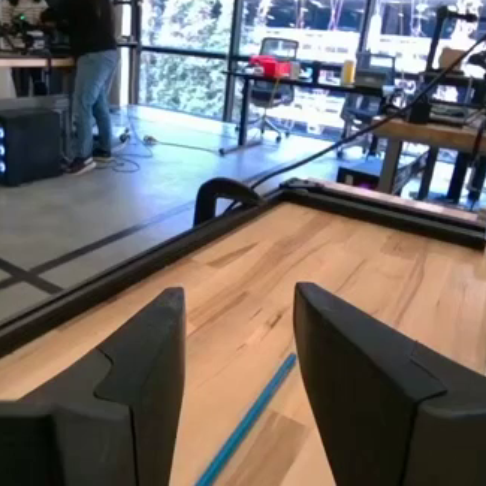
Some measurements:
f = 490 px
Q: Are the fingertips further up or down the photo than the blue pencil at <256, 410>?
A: Up.
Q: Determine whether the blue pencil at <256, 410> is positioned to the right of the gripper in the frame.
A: Yes.
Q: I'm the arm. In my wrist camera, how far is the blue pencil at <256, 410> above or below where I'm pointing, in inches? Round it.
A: 7 inches down.
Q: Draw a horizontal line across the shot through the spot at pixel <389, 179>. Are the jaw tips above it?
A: No.
